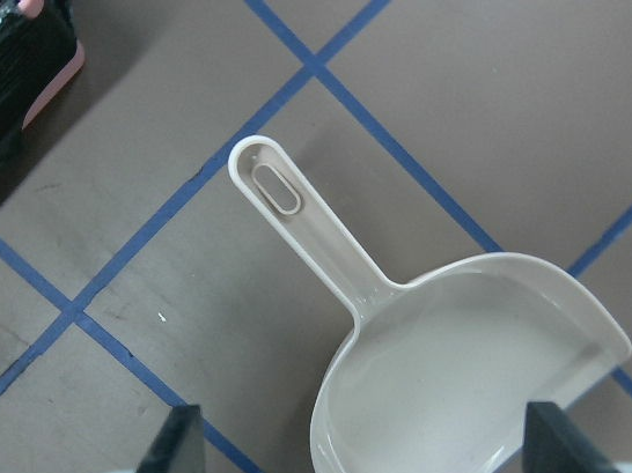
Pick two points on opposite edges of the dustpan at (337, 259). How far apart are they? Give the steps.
Actual size ≈ 29.7 cm
Edges: (236, 144), (511, 457)
Size in the image = √((511 − 236)² + (457 − 144)²) = 417 px
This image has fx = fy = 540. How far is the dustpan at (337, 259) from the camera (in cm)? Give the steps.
Distance = focal length × actual size ÷ size in the image = 540 × 29.7 ÷ 417 = 38.5 cm
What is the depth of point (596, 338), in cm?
39.1
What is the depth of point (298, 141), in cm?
37.6
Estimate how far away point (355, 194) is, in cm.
38.1
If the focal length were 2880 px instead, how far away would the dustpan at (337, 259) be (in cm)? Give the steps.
Distance = focal length × actual size ÷ size in the image = 2880 × 29.7 ÷ 417 = 205.1 cm
